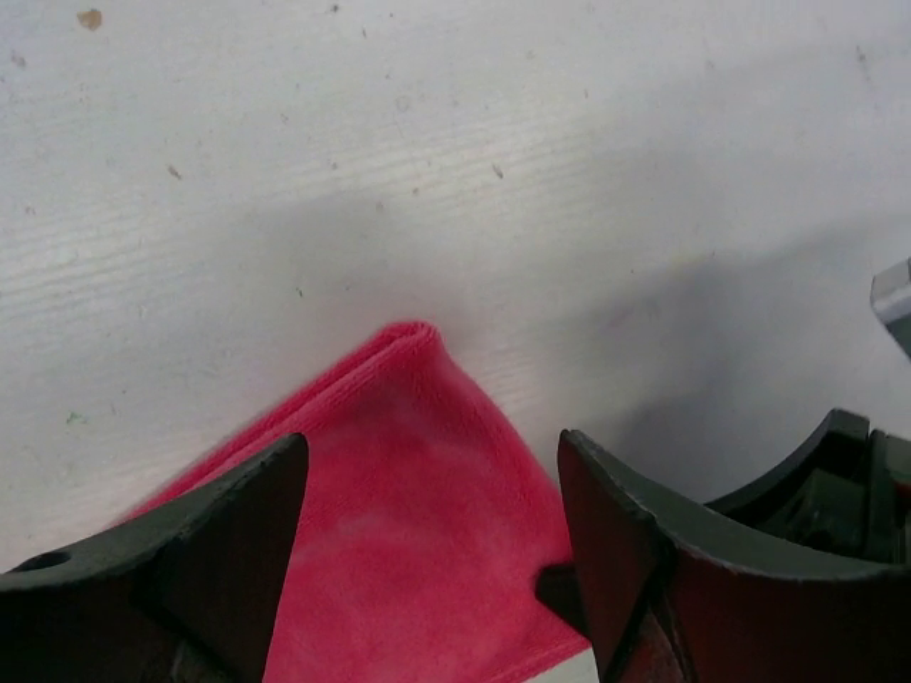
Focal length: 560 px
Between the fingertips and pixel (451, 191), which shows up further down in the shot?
The fingertips
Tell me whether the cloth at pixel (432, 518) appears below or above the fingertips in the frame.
Below
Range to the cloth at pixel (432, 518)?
20.9 cm
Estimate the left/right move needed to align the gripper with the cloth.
Left: 0.4 cm
